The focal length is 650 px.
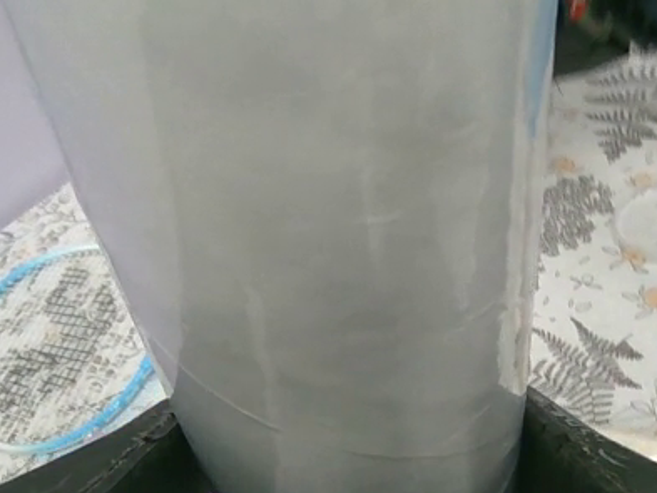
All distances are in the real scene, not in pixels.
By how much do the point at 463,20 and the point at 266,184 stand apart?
0.025 metres

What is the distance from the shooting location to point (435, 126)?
0.225ft

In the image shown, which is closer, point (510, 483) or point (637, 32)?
point (510, 483)

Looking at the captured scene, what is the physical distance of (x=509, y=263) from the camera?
0.087 m

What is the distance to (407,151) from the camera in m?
0.069

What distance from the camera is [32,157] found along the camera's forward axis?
702 mm

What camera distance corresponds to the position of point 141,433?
0.348 ft

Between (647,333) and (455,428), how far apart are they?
0.322 metres

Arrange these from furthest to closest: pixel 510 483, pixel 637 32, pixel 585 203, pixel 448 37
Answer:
pixel 585 203 → pixel 637 32 → pixel 510 483 → pixel 448 37

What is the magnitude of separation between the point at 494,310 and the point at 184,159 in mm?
45

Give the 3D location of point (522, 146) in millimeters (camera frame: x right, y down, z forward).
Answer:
(24, -12, 80)

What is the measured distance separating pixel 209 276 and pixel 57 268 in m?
0.604

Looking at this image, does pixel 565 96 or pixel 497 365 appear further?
pixel 565 96

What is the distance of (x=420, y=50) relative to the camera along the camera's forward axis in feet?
0.211

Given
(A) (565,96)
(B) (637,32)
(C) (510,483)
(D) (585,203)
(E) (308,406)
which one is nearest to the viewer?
(E) (308,406)

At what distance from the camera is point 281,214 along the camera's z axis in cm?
7.1

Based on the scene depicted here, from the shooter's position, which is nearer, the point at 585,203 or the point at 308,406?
the point at 308,406

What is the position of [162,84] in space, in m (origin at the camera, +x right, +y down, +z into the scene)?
(-0.016, -0.015, 0.066)

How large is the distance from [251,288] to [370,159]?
0.021 m

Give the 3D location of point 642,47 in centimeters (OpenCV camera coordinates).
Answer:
(17.0, -10.7, 35.2)

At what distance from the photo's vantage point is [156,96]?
67 millimetres

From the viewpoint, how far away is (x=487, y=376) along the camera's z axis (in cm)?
9.4

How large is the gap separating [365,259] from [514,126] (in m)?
0.023
